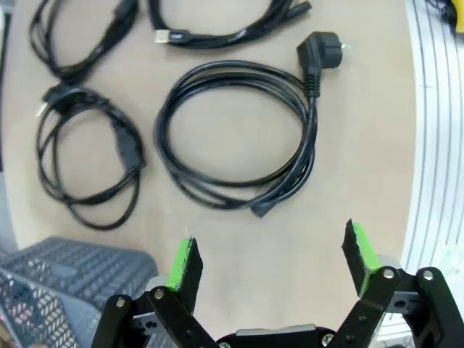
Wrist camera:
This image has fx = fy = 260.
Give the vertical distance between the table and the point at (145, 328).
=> Measured up from the table, the point at (145, 328) is at 19.1 cm.
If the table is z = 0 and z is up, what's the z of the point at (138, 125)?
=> Relative to the table, the height of the point at (138, 125) is 0.0 cm.
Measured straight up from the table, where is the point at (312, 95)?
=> The point at (312, 95) is 3.1 cm above the table.
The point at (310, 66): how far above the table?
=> Measured up from the table, the point at (310, 66) is at 3.1 cm.
